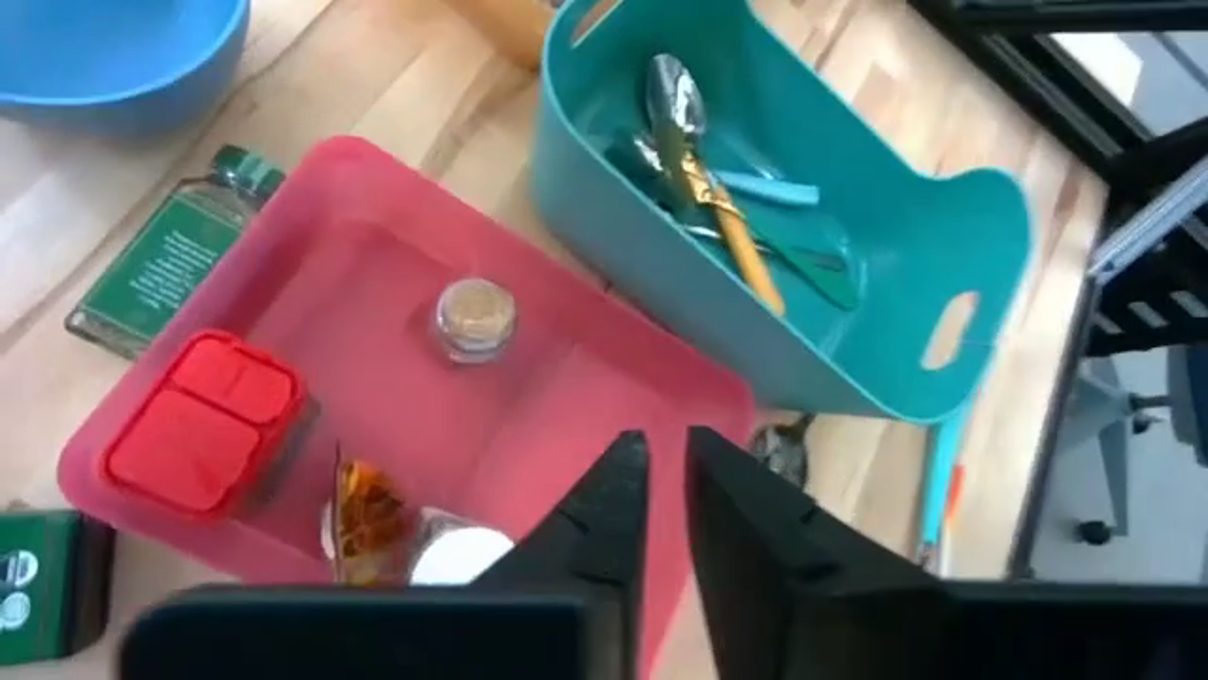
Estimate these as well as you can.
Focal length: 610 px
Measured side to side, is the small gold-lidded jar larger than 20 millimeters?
yes
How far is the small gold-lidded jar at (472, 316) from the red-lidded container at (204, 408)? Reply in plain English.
Looks like 114 millimeters.
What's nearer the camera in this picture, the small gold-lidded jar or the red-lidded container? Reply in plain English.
The closer one is the red-lidded container.
